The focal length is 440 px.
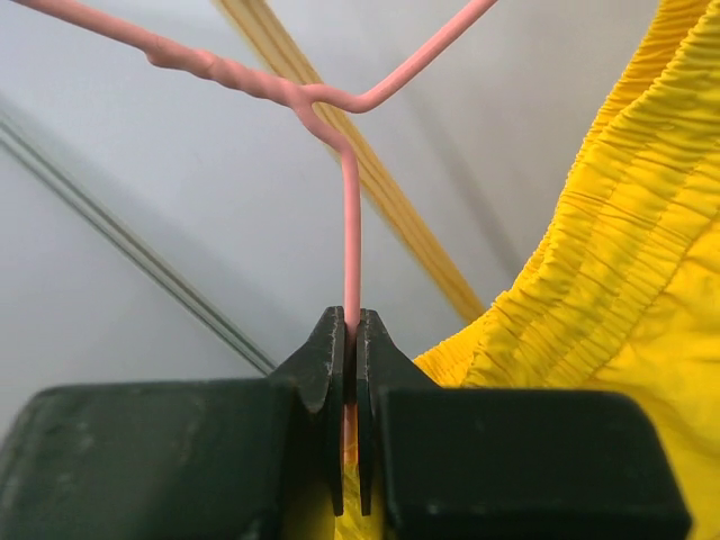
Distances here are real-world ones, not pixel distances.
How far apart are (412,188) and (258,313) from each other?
16.59 inches

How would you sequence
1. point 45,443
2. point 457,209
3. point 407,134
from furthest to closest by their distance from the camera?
point 457,209, point 407,134, point 45,443

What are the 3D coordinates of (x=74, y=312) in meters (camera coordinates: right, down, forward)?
(-0.444, 0.066, 0.675)

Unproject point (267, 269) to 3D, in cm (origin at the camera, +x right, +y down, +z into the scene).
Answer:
(-15.0, 0.0, 70.0)

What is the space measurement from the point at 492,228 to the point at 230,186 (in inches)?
13.62

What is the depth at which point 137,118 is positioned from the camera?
55.9 cm

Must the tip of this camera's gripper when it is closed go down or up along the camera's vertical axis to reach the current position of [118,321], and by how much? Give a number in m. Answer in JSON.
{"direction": "down", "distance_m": 0.068}

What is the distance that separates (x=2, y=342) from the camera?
1.971ft

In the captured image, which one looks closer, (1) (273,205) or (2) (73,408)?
(2) (73,408)

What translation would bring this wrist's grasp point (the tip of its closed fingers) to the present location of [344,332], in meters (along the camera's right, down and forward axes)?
(-0.002, 0.000, -0.021)

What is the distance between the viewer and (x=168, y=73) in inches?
19.51

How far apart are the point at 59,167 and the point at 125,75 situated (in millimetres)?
256

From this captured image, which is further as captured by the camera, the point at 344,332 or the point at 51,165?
the point at 51,165

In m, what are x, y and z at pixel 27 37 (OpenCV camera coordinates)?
(-0.399, -0.277, 0.522)

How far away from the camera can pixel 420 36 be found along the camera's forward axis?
0.39 meters

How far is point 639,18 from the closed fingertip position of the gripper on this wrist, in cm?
34.5

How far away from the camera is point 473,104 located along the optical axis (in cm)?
41.3

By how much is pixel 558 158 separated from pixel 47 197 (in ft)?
2.37

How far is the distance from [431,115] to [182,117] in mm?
306

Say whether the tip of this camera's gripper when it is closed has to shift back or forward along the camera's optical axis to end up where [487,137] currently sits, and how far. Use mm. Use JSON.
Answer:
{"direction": "forward", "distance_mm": 283}

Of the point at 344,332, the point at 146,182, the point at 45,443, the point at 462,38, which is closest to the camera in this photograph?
the point at 45,443

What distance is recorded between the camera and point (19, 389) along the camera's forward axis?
1.981 feet

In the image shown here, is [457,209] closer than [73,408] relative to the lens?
No

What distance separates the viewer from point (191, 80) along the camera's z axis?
49.2cm

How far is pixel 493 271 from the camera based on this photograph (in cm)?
55.3

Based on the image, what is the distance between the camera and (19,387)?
60.5 centimetres

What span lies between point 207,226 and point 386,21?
41.3 centimetres
